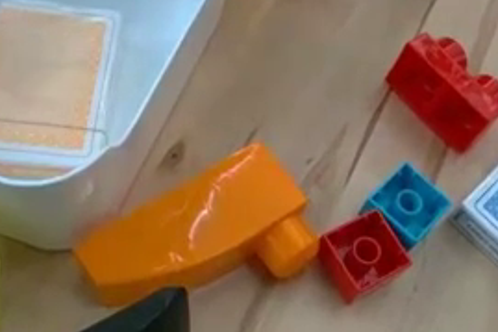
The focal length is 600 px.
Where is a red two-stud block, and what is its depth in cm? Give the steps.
Location: (458, 99)
Edges: (404, 49), (486, 124)
Size in pixels = √((486 - 404)² + (124 - 49)²) = 111 px
Physical size ≈ 6.1 cm
Distance = focal length × physical size / size in pixels = 600 × 6.1 / 111 = 33.0 cm
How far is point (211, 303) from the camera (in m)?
0.272
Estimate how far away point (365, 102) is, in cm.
34.2
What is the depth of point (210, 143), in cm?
30.7
